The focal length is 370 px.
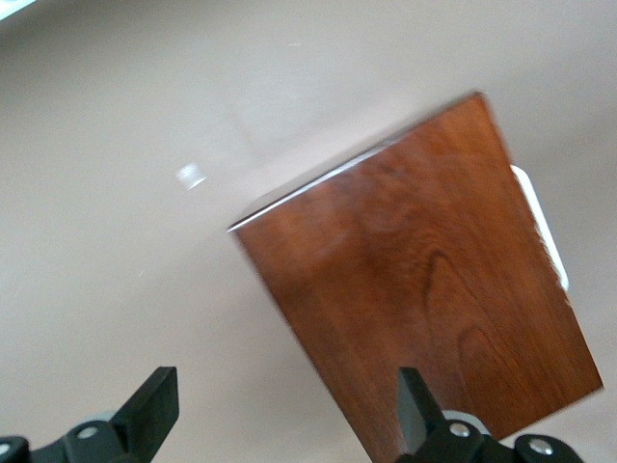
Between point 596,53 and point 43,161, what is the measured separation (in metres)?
0.79

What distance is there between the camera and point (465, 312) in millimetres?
367

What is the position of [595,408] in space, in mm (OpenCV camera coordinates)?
(492, 299, 643)

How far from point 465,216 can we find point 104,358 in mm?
562

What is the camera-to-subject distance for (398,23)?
503 millimetres

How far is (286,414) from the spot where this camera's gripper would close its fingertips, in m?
0.51

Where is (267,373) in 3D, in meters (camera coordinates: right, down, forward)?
(-0.071, 0.222, 0.598)

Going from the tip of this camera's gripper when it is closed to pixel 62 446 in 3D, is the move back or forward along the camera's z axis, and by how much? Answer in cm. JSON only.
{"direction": "back", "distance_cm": 6.2}

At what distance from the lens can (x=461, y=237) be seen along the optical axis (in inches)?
13.82

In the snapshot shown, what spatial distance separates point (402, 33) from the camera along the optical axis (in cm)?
50.5

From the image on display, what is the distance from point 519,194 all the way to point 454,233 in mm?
70

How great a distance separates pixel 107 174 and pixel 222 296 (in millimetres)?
240

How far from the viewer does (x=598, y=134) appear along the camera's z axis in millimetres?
547

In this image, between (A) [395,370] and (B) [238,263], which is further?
(B) [238,263]

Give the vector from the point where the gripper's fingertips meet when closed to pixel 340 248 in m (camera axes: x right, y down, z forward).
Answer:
(0.037, -0.050, 0.183)

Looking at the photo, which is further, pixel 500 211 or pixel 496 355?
pixel 496 355

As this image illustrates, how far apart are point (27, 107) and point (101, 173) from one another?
125mm

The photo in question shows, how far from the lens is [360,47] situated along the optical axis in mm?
507

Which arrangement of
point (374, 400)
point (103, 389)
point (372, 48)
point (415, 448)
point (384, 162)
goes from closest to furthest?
point (415, 448), point (384, 162), point (374, 400), point (372, 48), point (103, 389)

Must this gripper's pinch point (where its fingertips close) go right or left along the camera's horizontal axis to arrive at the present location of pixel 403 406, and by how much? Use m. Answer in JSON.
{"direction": "right", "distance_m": 0.044}

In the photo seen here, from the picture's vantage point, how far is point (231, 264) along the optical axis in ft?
1.84

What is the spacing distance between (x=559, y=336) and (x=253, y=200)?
1.335 feet

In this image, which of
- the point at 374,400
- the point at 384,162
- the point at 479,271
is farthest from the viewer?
the point at 374,400

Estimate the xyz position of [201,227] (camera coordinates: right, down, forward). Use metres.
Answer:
(-0.162, -0.012, 0.546)

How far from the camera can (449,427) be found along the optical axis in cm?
10.5

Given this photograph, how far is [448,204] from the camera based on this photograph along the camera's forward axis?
0.34 m

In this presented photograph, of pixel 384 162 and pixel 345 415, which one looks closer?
pixel 384 162
